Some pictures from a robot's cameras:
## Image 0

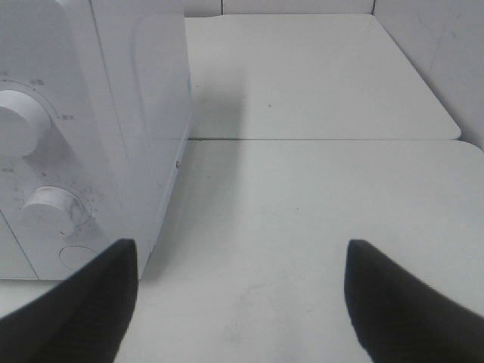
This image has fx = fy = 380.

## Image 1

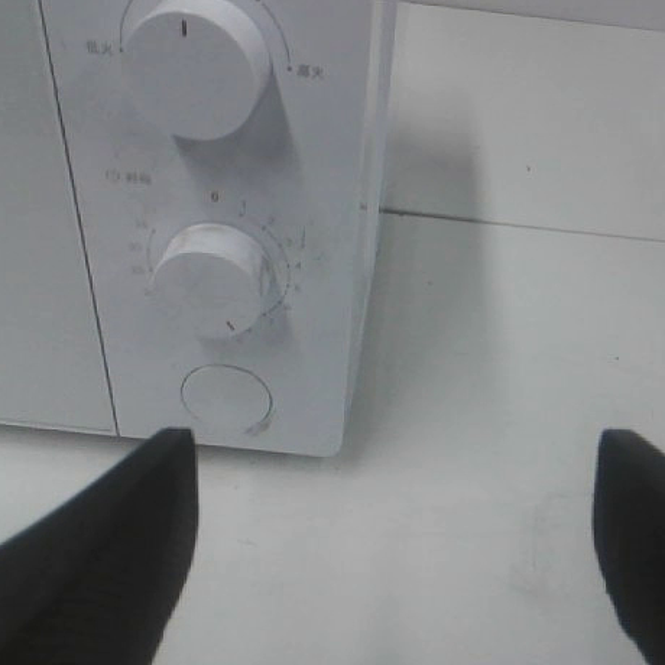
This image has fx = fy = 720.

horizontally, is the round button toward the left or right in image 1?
left
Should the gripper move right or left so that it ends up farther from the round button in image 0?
right
